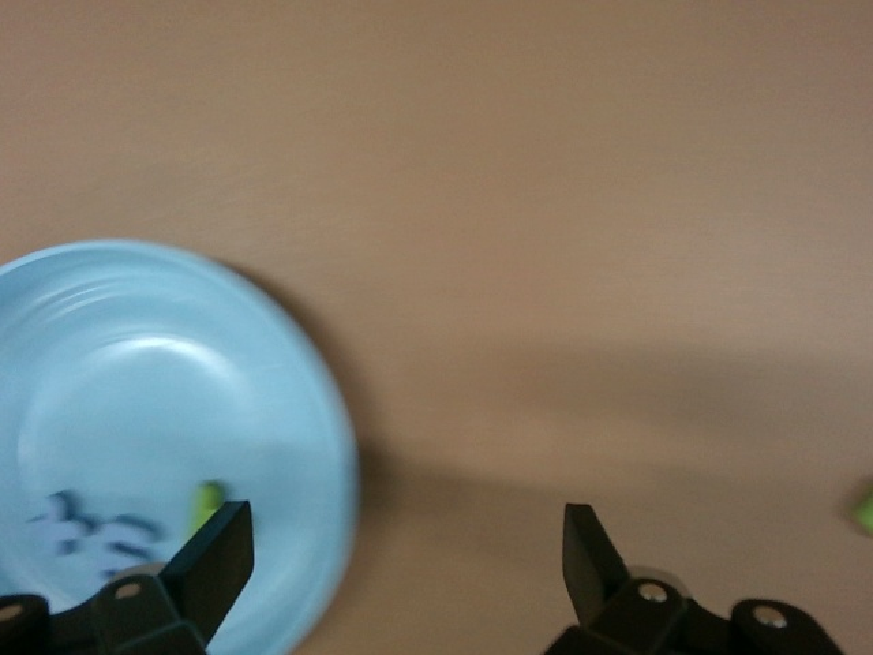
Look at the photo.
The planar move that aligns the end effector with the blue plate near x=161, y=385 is 0.116 meters left and 0.032 meters up.
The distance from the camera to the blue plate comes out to 0.237 meters.
